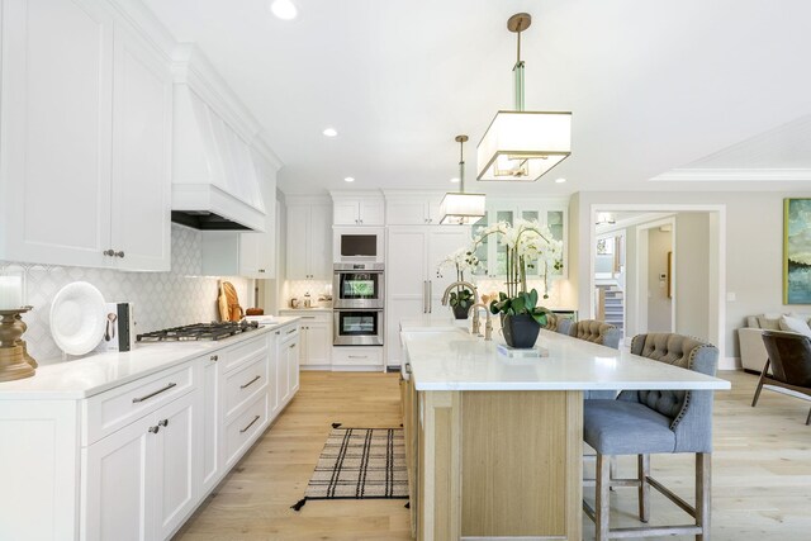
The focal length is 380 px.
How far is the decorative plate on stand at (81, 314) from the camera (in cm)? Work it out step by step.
Edges: (77, 281), (77, 356)
True span ≈ 36.9 cm
Span in pixels = 356 - 281 = 75 px
Distance = focal length × true span / span in pixels = 380 × 36.9 / 75 = 187.0 cm
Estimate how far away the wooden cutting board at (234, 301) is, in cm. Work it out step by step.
Edges: (229, 281), (236, 321)
True span ≈ 39.2 cm
Span in pixels = √((236 - 229)² + (321 - 281)²) = 41 px
Distance = focal length × true span / span in pixels = 380 × 39.2 / 41 = 363.3 cm
